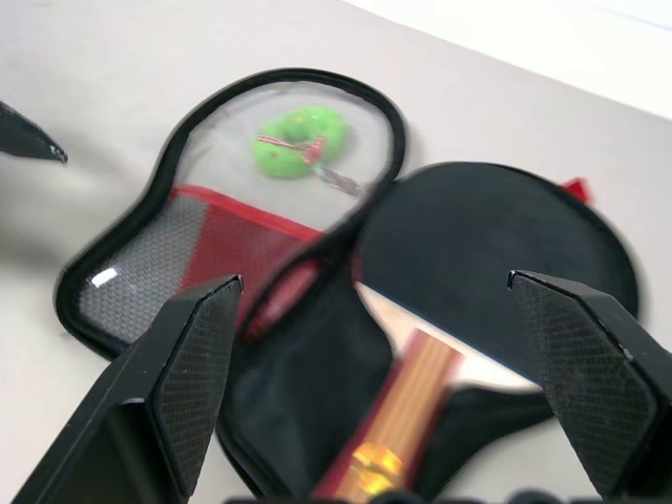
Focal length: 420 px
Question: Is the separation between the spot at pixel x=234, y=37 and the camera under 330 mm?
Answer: No

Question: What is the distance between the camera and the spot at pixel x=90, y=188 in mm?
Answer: About 295 mm

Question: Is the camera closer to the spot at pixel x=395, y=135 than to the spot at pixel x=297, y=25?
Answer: Yes

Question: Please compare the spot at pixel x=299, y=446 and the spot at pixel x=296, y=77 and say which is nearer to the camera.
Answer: The spot at pixel x=299, y=446

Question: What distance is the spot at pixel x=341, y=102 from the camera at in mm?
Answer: About 367 mm

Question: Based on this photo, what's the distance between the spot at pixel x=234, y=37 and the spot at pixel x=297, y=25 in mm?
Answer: About 71 mm

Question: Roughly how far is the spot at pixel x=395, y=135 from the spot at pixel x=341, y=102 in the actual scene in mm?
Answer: About 66 mm

